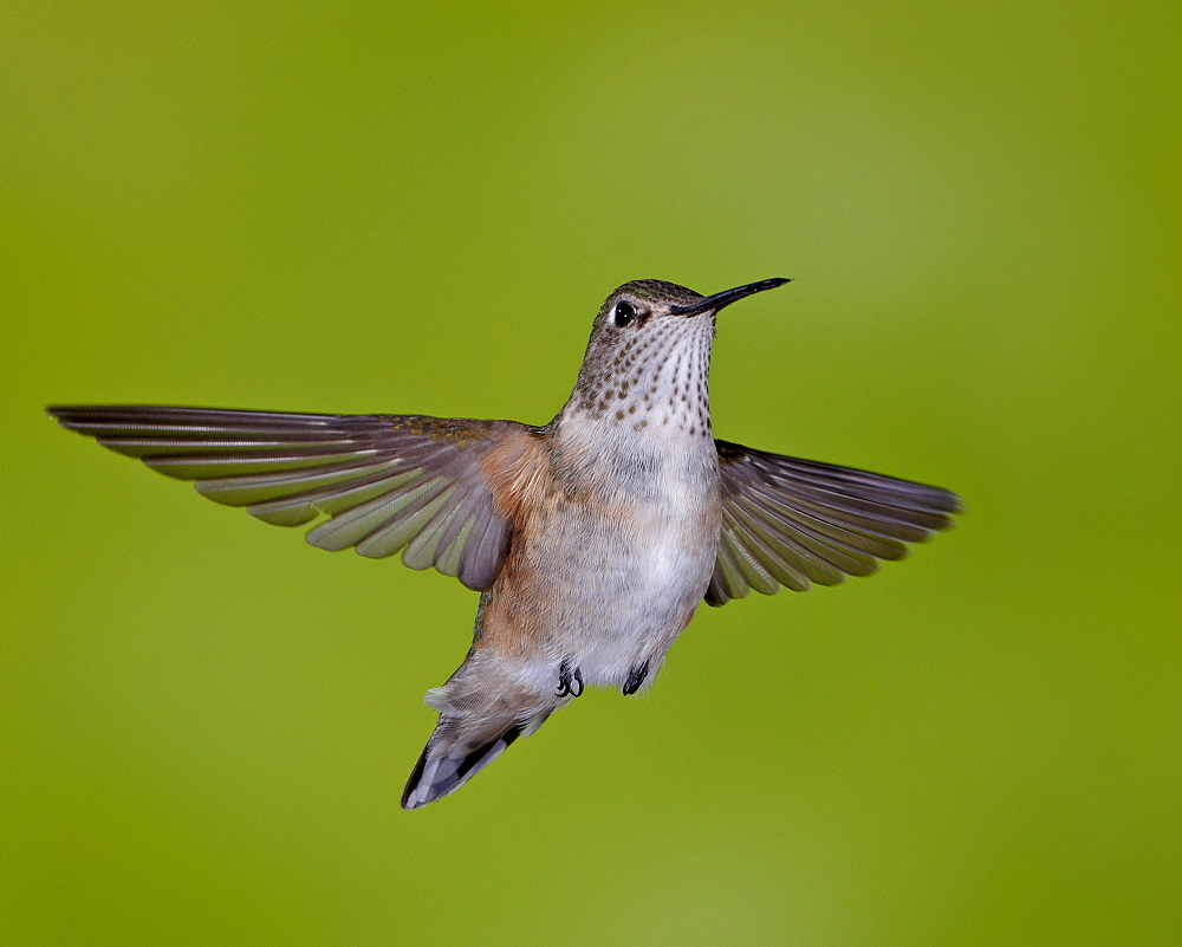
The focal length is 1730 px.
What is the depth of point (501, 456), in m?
0.173
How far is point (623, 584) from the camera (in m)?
0.172
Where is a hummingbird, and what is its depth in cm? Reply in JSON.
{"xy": [551, 512], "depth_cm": 17.4}
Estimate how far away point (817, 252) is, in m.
0.247
